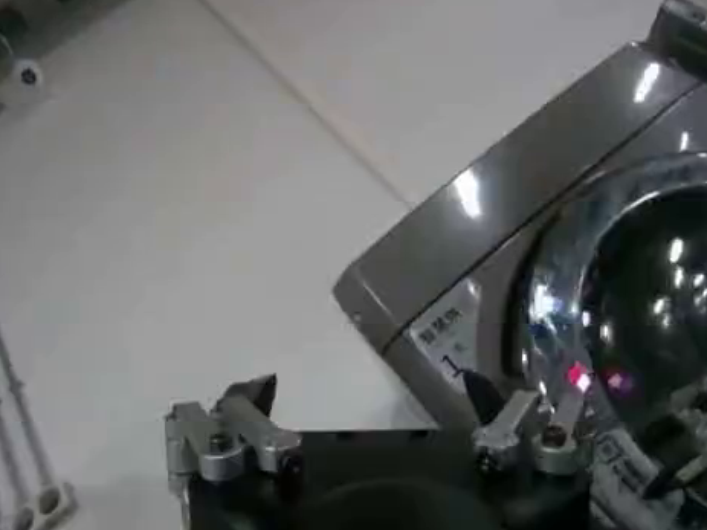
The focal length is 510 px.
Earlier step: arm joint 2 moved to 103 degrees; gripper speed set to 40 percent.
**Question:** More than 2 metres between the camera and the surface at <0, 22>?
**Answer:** yes

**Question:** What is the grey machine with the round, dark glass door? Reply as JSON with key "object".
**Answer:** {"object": "washing machine"}

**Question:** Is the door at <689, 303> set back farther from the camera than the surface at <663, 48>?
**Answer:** no

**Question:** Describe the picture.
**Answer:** A robot gripper is seen at the bottom of a tilted view, next to a grey front-loading machine with a round, shiny door against a plain pale surface.

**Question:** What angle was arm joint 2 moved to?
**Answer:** Arm joint 2 was moved to 103 degrees.

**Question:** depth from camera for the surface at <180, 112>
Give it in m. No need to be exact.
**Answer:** ~2.0 metres

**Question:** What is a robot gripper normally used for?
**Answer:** It is used for grasping, holding and moving objects.

